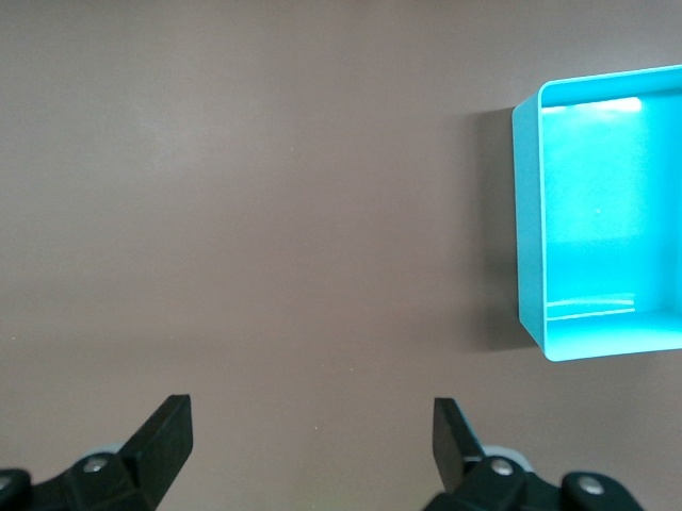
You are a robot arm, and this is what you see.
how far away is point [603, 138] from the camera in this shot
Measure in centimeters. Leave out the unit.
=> 54
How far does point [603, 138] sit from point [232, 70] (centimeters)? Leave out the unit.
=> 50
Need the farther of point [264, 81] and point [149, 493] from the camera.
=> point [264, 81]
